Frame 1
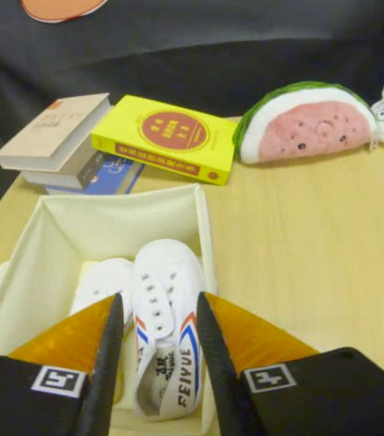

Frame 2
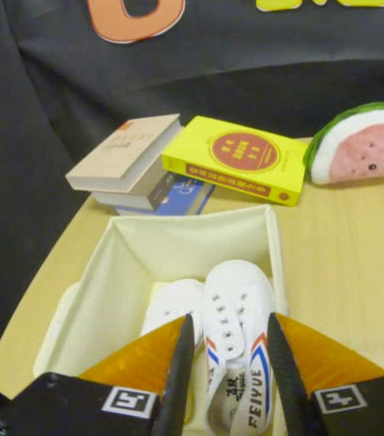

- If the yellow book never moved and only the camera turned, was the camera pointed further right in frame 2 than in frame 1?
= no
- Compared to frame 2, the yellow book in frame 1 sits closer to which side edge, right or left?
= left
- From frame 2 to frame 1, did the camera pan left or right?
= right
